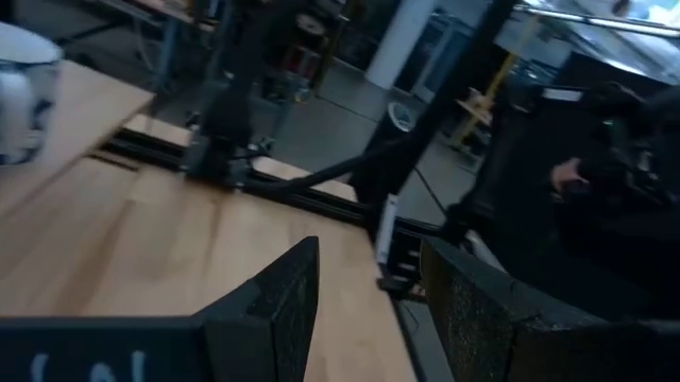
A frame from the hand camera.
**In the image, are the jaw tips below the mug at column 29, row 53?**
Yes.

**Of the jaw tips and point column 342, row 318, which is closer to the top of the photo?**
The jaw tips are closer to the top edge than point column 342, row 318.

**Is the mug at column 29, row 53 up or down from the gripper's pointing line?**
Go up.

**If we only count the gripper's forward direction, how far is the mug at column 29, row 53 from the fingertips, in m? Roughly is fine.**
That'd be 0.21 m.

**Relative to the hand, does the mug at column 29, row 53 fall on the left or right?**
Hmm, left.

